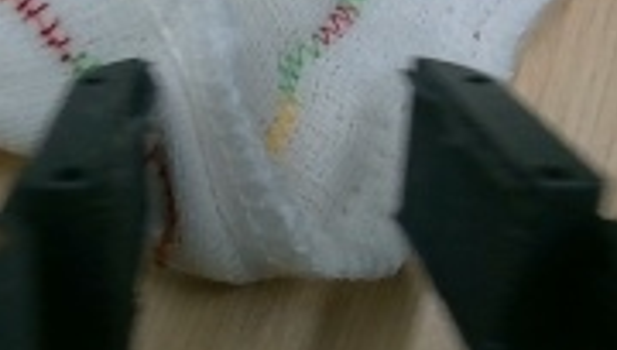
Prompt: What is the true 3D distance from point 306,118 to point 18,53? [cm] Tell me briefly.
Response: Approximately 3.7 centimeters.

Prompt: What is the true 3D distance from point 409,307 to point 149,317? [cm] Tell me briefly.
Response: Approximately 3.8 centimeters.

Prompt: What is the true 3D distance from point 303,73 to point 323,5? [cm] Tell me briefly.
Response: Approximately 1.1 centimeters.

Prompt: What's the depth of point 323,5 in this frame? [cm] Tell me briefly.
Response: Maybe 10.0 centimeters.

Prompt: What depth would a depth sensor at the camera report for point 423,313? [cm] Tell me briefly.
Response: Depth: 11.3 centimeters.

Prompt: Is point 409,307 more remote from the camera than point 18,53? Yes or no?
Response: Yes.

Prompt: what is distance of point 303,73 to the camera
[cm] Answer in a sentence.
Response: It's about 9.6 centimeters away.

